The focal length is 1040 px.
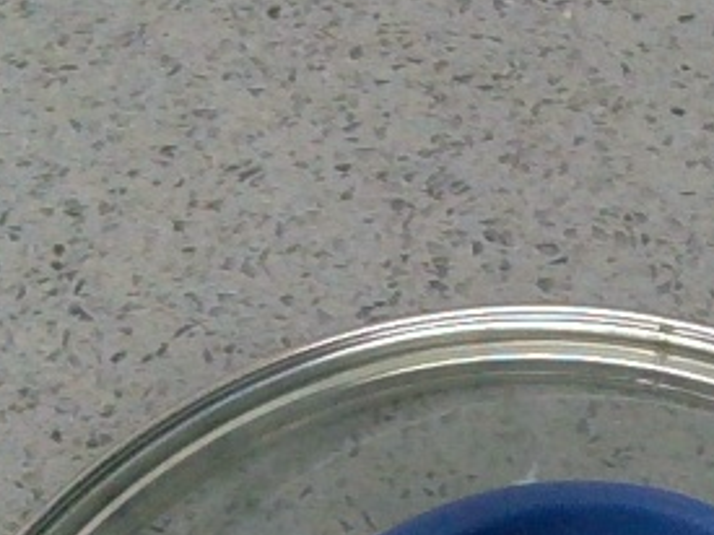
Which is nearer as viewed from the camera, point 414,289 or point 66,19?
point 414,289

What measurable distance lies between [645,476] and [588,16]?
0.093 m

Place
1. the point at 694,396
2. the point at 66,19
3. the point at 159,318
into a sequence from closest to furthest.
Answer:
the point at 694,396 < the point at 159,318 < the point at 66,19

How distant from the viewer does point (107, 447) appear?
162 millimetres

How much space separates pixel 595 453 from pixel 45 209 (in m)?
0.107

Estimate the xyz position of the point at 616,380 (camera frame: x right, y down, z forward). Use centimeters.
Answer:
(4.0, 1.7, 15.4)

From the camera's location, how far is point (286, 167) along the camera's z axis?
18.9 cm

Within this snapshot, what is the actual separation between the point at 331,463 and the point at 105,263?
5.6 cm

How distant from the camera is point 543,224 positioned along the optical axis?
17.3 centimetres

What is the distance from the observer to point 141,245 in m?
0.184

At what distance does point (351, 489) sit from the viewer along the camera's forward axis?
153 millimetres

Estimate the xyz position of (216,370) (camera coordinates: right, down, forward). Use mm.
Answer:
(-22, 17, 167)

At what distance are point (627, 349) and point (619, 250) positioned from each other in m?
0.021

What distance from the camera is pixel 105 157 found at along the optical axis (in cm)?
19.8

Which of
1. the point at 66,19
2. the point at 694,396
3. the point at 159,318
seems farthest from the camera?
the point at 66,19

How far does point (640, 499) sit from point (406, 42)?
0.428 feet

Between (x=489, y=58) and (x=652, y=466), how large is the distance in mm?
85

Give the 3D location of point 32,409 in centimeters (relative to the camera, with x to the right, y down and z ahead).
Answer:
(-5.1, 2.3, 16.9)

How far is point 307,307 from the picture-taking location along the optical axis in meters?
0.171

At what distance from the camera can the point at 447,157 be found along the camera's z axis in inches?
7.26

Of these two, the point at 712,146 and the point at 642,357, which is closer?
the point at 642,357

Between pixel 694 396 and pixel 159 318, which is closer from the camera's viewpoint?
pixel 694 396

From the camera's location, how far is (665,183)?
174 mm
